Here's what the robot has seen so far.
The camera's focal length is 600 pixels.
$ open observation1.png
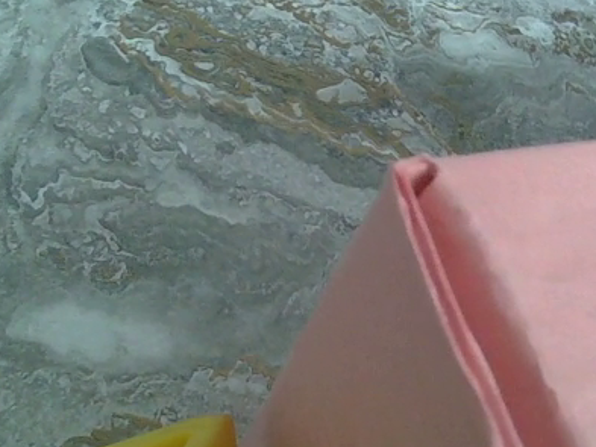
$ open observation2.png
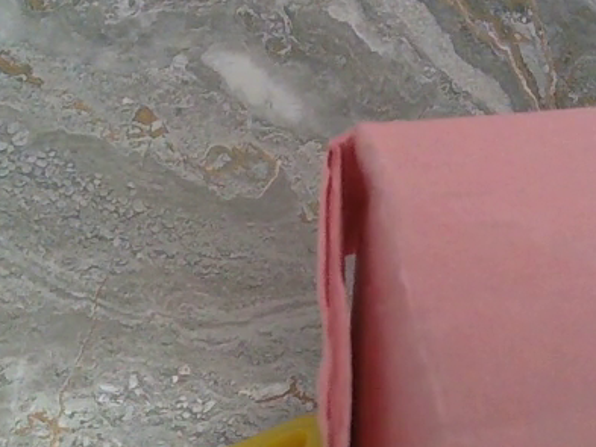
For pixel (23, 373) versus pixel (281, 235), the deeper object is pixel (281, 235).
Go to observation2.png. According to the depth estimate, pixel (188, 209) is 17.1 cm from the camera.
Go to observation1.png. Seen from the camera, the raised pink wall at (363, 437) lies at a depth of 7.2 cm.
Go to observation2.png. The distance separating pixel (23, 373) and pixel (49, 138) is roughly 6.1 cm.
